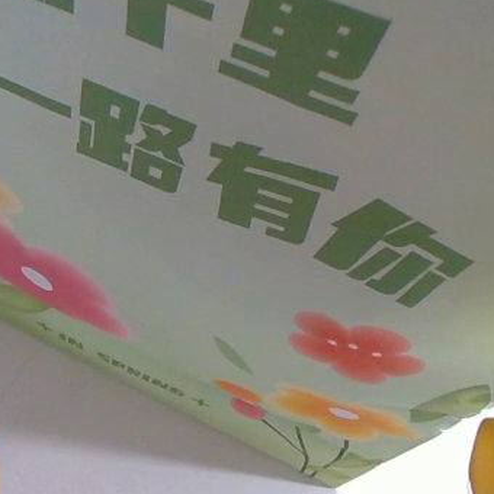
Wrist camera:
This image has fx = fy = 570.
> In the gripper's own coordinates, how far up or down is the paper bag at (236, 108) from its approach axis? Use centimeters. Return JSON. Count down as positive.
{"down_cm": -5.3}
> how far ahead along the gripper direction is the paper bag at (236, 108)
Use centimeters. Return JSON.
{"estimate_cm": 1.2}
